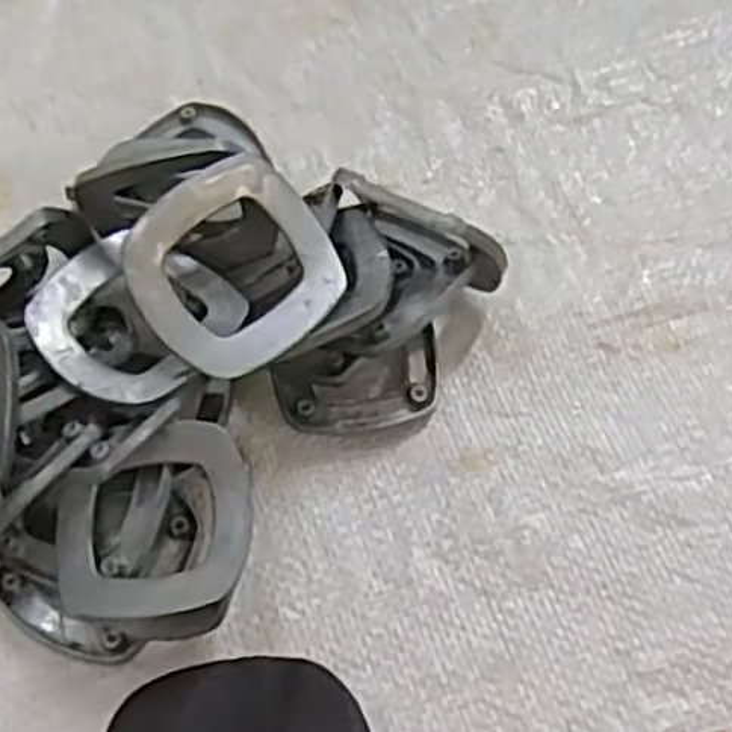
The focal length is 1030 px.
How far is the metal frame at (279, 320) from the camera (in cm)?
30.9
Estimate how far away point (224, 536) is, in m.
0.297
